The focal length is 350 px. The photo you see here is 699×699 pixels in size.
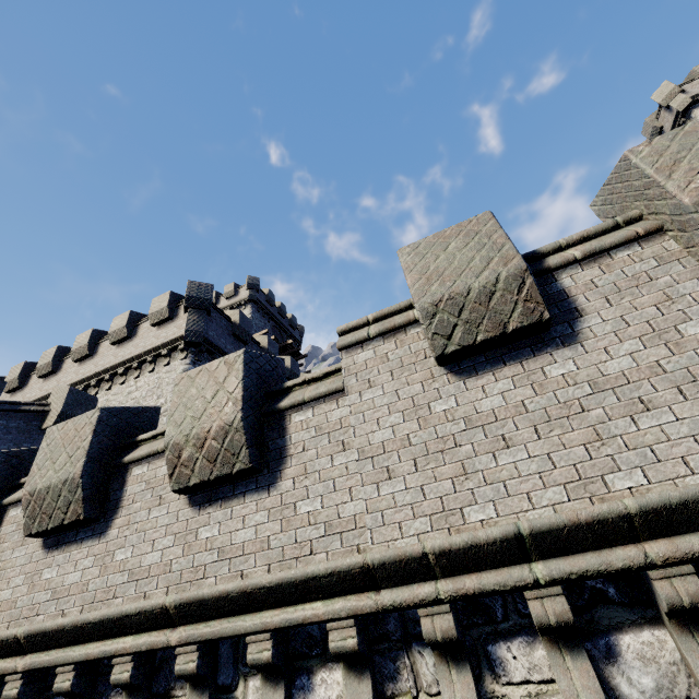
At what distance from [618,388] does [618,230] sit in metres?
2.23

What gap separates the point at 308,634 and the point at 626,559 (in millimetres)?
3354

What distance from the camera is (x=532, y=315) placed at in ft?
13.0

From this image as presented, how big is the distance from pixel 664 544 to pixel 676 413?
1162 millimetres

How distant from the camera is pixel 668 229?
407cm

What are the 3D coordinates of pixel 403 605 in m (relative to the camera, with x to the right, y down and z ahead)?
(0.53, 2.50, 3.41)

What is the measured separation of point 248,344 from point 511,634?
2071 centimetres

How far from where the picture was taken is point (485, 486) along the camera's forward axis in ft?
11.7

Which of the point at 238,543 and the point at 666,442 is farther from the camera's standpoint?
the point at 238,543

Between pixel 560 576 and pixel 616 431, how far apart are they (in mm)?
1424

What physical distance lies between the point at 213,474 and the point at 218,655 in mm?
2127

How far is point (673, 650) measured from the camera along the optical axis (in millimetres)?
2885

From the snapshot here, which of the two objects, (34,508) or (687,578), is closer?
(687,578)

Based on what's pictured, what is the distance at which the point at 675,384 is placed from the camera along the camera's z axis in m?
3.36

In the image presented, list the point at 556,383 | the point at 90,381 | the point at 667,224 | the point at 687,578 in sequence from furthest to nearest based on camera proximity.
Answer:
the point at 90,381 > the point at 667,224 > the point at 556,383 > the point at 687,578

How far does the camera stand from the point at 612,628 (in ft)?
10.1

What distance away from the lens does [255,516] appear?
4.46 metres

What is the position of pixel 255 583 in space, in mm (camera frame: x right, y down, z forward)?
(-1076, 2668, 3980)

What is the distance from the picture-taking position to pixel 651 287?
3898mm

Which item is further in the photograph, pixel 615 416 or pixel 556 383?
pixel 556 383

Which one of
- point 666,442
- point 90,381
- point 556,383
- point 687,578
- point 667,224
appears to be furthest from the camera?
point 90,381

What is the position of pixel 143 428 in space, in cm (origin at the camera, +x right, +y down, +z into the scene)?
(-397, 153, 674)

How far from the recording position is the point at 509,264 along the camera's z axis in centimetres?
416
